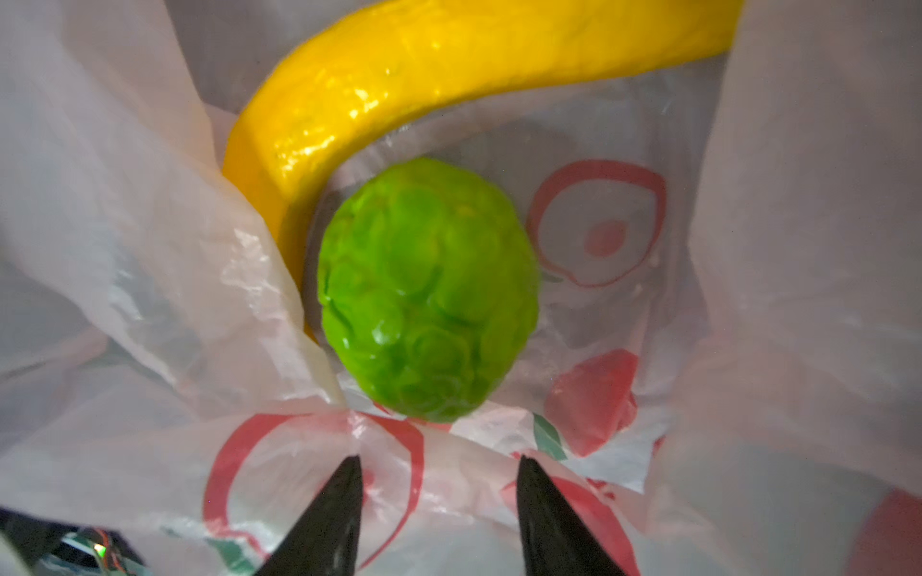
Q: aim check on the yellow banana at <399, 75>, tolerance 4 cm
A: No.
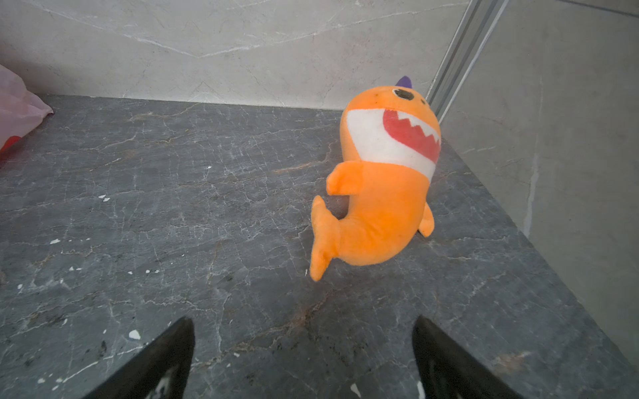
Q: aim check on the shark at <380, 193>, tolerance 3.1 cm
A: No.
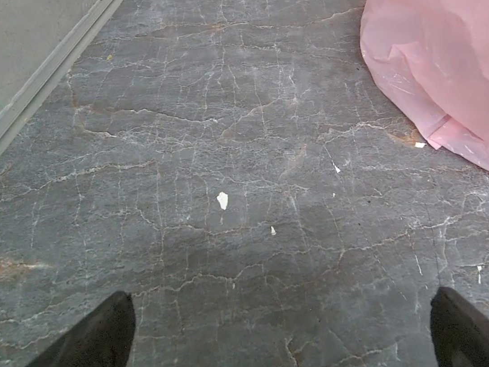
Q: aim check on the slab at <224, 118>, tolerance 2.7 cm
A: No.
